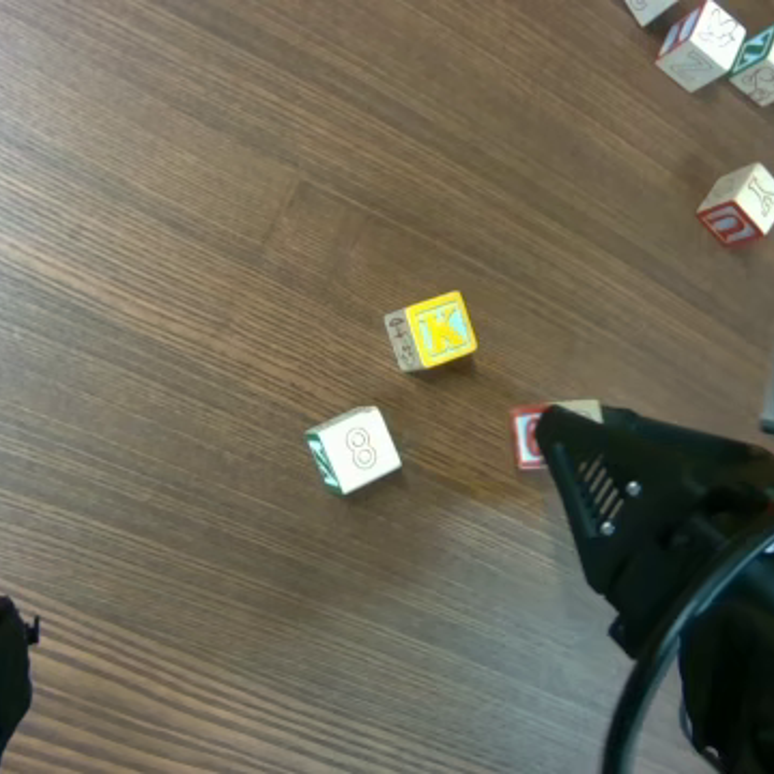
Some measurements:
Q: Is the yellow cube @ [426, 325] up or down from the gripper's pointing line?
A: Down
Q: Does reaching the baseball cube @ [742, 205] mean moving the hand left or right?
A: Right
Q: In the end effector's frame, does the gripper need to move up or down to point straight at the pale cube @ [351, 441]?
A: Down
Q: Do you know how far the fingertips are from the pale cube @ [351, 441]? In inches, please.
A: Around 8.3 inches
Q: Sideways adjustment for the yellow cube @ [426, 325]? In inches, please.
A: 1.1 inches to the right
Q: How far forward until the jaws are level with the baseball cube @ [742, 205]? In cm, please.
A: Around 31.6 centimeters
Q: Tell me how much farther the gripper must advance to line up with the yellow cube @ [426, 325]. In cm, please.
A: Around 23.0 centimeters
